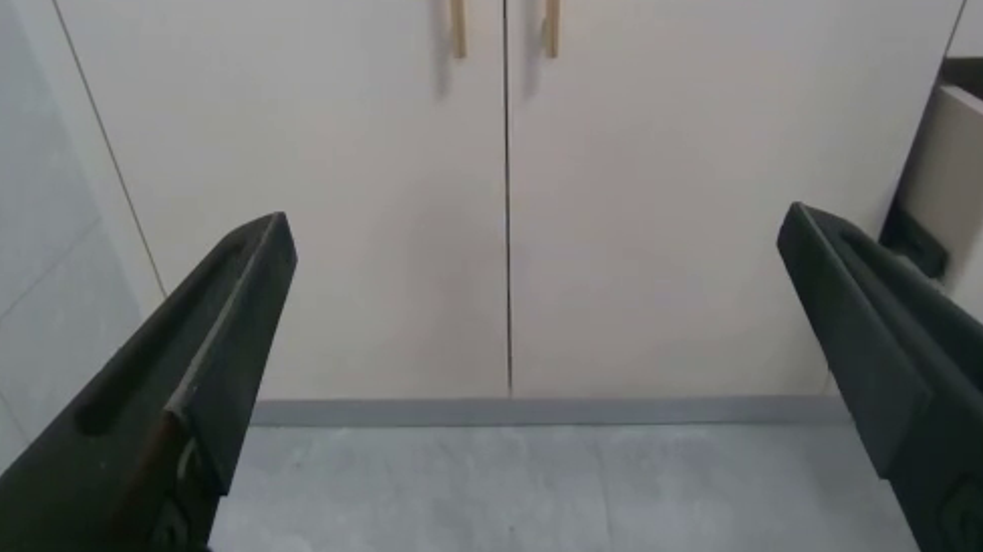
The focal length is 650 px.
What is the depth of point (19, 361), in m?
0.563
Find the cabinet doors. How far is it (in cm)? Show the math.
Pixel: (494, 71)
Endpoints: (112, 145), (505, 140)
Size in the image = sqrt((505 - 112)^2 + (145 - 140)^2) = 393 px
Physical size: about 38.6 cm
Depth = focal length * physical size / size in the image = 650 * 38.6 / 393 = 63.8 cm
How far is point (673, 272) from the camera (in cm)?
74.1
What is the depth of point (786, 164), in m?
0.657
